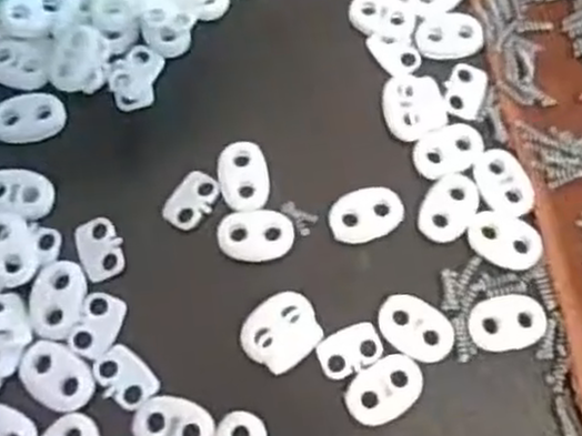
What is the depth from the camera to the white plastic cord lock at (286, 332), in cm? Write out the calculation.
Edge pixels: (251, 360), (310, 301)
Physical size across the view ≈ 2.4 cm
Size in the image = √((310 - 251)² + (360 - 301)²) = 83 px
Focal length ≈ 840 px
Depth = focal length · physical size / size in the image = 840 · 2.4 / 83 = 24.3 cm
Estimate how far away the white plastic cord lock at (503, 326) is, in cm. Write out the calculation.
Edge pixels: (467, 323), (548, 323)
Physical size across the view ≈ 2.3 cm
Size in the image = 548 - 467 = 81 px
Depth = focal length · physical size / size in the image = 840 · 2.3 / 81 = 23.9 cm
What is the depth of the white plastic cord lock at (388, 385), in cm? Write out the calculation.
Edge pixels: (348, 412), (420, 369)
Physical size across the view ≈ 2.4 cm
Size in the image = √((420 - 348)² + (412 - 369)²) = 84 px
Depth = focal length · physical size / size in the image = 840 · 2.4 / 84 = 24.0 cm
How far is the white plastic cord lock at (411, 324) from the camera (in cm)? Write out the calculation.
Edge pixels: (380, 306), (451, 350)
Physical size across the view ≈ 2.4 cm
Size in the image = √((451 - 380)² + (350 - 306)²) = 84 px
Depth = focal length · physical size / size in the image = 840 · 2.4 / 84 = 24.0 cm
